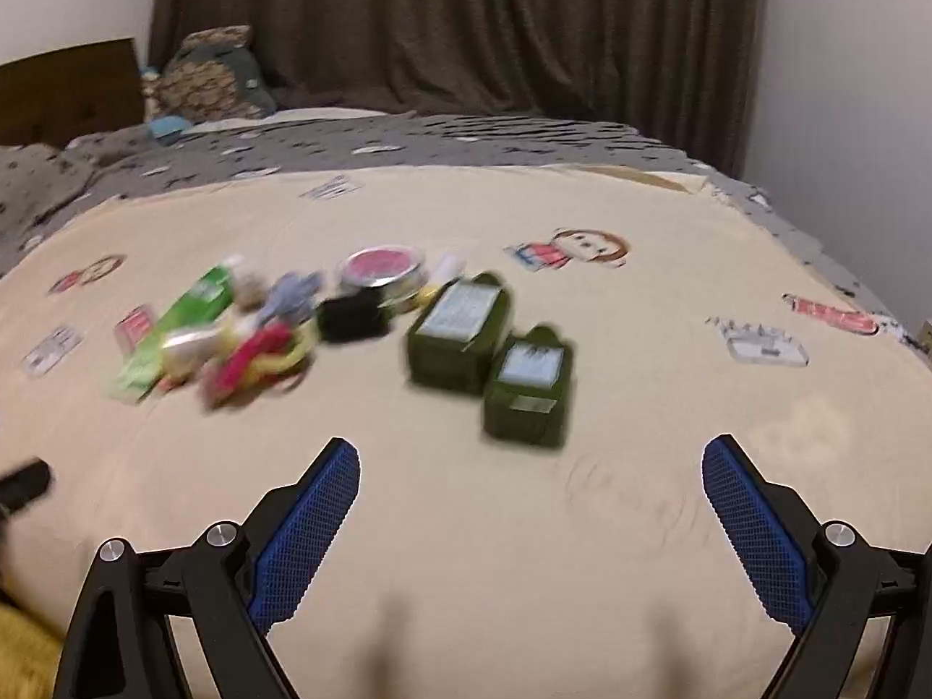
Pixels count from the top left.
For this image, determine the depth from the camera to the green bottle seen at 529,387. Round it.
Around 21 centimetres
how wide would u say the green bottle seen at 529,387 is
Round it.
Around 4 centimetres
